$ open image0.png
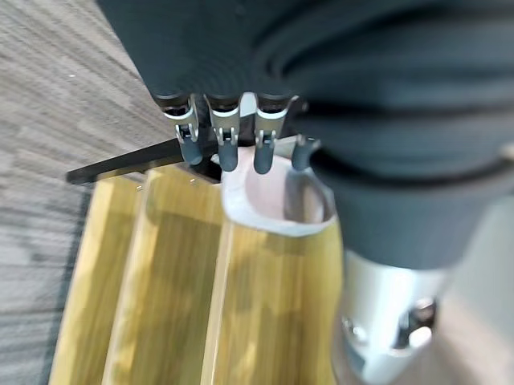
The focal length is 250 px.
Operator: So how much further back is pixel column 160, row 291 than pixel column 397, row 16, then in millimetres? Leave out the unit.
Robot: 337
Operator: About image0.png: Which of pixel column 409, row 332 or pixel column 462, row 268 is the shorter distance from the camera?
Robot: pixel column 409, row 332
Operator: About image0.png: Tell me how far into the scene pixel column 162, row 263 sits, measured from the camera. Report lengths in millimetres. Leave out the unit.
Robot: 377
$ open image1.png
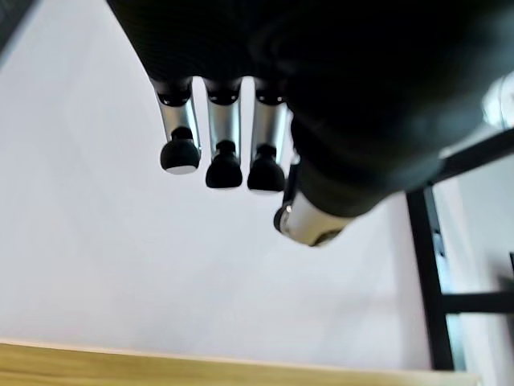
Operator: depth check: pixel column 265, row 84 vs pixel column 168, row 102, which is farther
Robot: pixel column 168, row 102
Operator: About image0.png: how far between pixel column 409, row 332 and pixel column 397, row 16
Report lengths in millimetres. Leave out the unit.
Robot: 131
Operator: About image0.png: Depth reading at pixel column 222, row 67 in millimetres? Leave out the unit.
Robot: 70
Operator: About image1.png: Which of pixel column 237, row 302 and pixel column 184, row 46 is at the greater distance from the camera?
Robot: pixel column 237, row 302
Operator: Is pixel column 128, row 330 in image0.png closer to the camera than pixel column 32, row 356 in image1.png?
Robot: nope
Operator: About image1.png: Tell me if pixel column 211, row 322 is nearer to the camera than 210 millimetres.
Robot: yep
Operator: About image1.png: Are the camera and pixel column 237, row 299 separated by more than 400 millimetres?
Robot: nope
